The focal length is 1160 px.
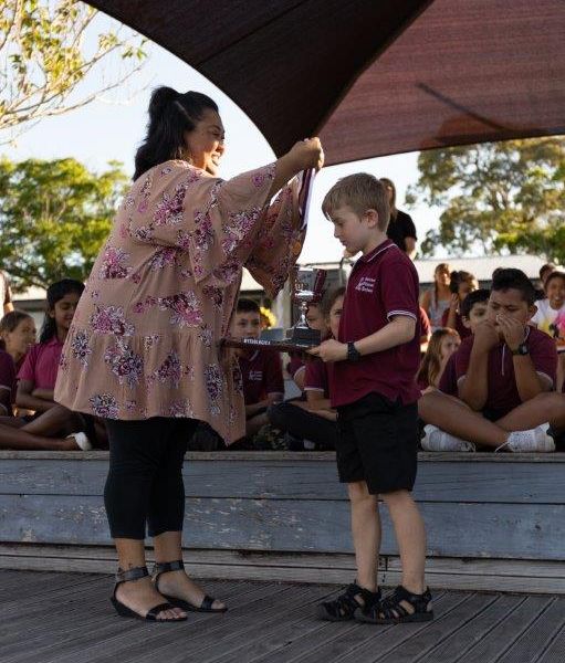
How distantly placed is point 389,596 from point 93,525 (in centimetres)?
156

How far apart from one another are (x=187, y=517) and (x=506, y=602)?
135cm

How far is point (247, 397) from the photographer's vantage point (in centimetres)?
566

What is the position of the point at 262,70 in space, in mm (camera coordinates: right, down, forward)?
(-93, -1216, 5406)

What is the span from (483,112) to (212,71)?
1.63 metres

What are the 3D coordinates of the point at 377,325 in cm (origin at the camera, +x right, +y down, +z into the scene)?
(30, -2, 368)

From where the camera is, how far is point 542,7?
5.39 meters

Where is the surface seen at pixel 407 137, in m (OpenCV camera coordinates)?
(0.70, -1.09, 6.50)

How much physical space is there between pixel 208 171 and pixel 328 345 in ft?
2.58

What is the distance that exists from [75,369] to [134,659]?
104 centimetres

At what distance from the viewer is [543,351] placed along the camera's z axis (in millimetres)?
4652

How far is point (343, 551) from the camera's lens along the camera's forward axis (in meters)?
4.38

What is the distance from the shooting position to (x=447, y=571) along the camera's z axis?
167 inches

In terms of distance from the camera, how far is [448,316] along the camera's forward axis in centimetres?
901

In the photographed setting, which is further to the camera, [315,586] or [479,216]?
[479,216]

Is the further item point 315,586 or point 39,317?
point 39,317

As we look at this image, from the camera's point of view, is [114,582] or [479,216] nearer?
[114,582]

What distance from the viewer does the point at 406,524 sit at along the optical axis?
358cm

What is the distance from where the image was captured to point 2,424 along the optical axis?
532cm

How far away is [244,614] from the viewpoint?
12.5 feet

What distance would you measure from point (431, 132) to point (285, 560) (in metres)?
2.88

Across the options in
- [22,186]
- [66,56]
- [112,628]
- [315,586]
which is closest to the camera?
[112,628]

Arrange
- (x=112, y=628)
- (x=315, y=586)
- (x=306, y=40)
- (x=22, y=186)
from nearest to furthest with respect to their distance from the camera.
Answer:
(x=112, y=628) < (x=315, y=586) < (x=306, y=40) < (x=22, y=186)
